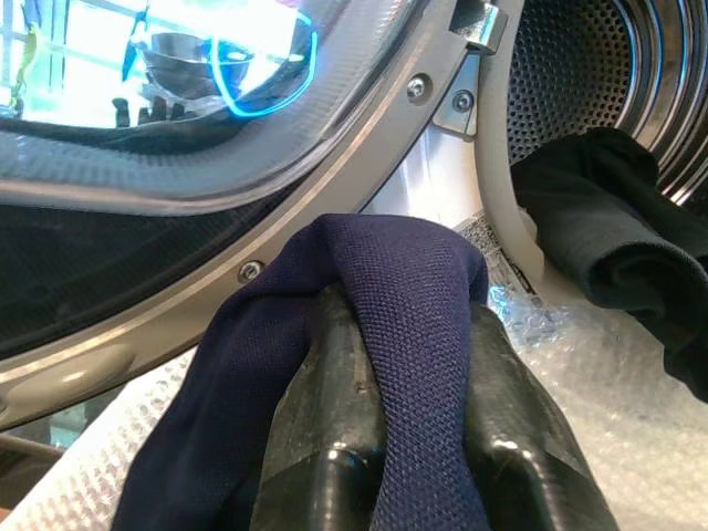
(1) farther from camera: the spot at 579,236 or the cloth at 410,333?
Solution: The spot at 579,236
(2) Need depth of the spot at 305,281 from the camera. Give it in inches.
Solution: Roughly 3.9 inches
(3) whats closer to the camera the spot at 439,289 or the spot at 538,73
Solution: The spot at 439,289
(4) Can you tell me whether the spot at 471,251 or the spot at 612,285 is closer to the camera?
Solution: The spot at 471,251
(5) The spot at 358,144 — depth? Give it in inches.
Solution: Roughly 7.2 inches
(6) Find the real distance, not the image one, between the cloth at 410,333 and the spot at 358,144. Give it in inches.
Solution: Roughly 5.3 inches
